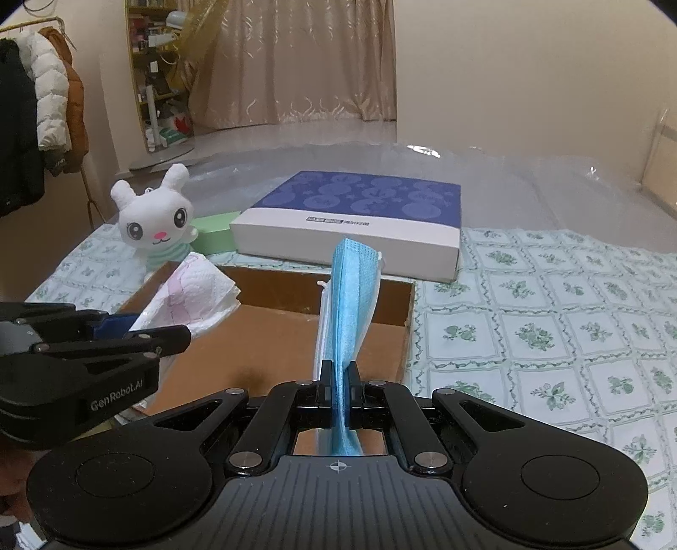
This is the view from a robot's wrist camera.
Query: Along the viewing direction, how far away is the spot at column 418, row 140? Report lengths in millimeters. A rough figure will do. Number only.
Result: 1076
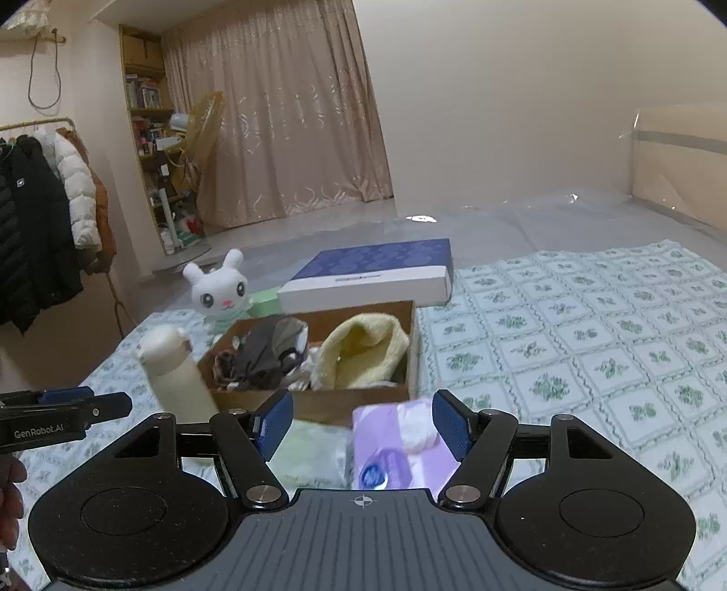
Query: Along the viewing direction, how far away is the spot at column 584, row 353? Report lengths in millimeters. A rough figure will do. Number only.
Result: 403
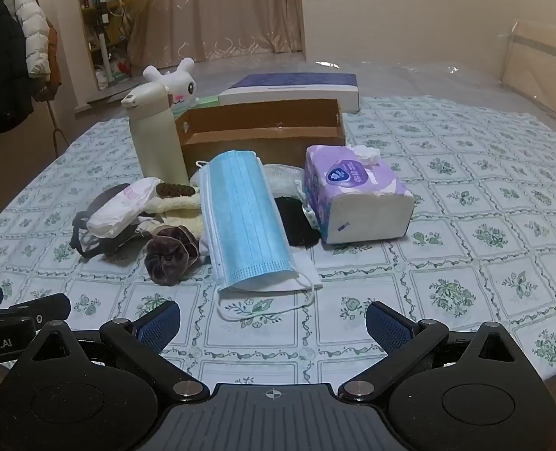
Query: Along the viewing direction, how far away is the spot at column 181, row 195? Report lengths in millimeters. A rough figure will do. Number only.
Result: 357
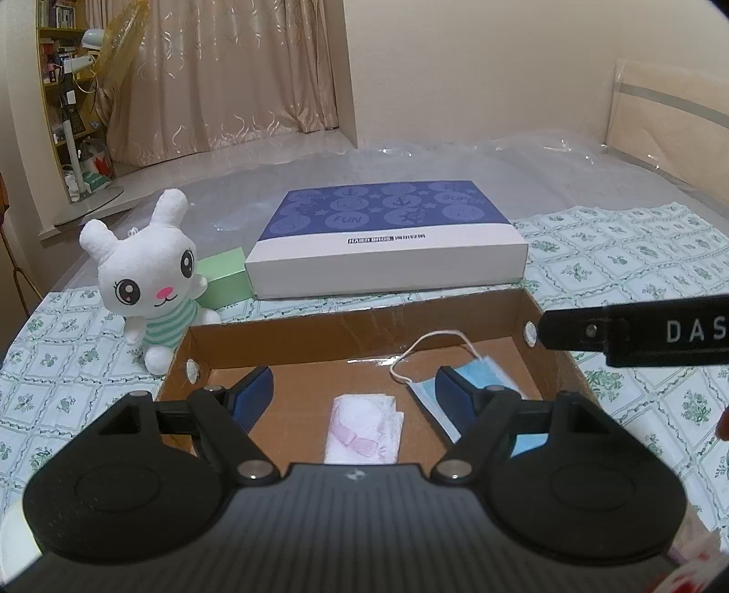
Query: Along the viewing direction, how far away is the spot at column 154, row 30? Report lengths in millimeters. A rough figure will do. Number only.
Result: 1215
